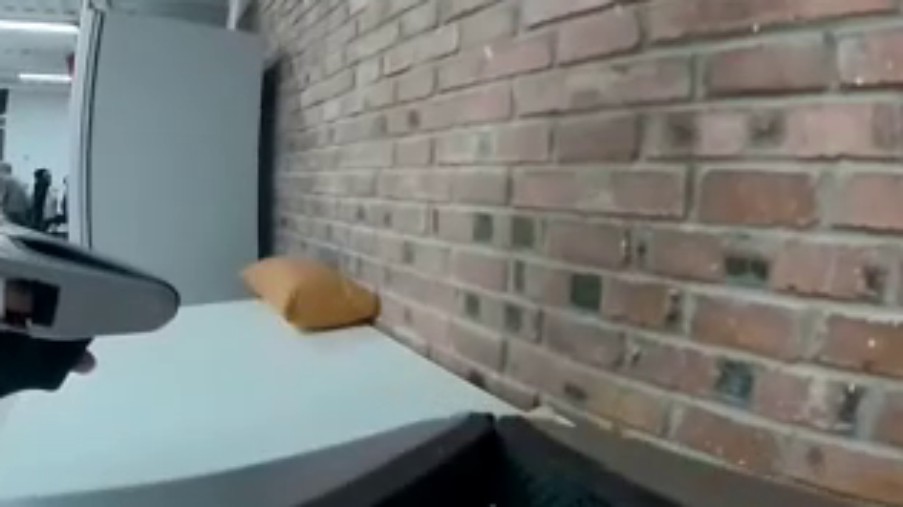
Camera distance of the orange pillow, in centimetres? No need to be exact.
approx. 74 cm
